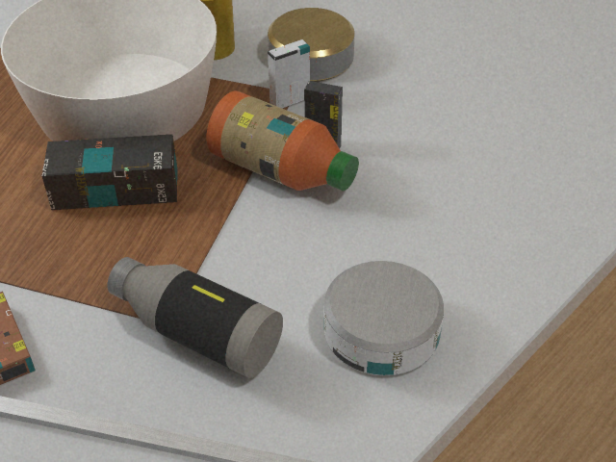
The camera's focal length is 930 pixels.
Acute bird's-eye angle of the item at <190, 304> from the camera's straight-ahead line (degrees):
59
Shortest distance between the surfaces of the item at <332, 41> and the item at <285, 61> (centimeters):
1.5
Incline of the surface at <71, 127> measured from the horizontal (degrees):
77
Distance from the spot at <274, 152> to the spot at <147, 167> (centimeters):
10.3
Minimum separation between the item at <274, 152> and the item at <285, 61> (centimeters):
3.9
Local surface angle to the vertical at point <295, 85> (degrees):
0
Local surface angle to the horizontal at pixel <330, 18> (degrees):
0
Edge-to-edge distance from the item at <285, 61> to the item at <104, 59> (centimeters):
4.7
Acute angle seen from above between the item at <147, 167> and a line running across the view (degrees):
5
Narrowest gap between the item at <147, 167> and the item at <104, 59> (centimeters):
1.1
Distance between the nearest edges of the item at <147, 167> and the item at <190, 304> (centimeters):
9.0
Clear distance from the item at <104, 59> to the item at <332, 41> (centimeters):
6.4
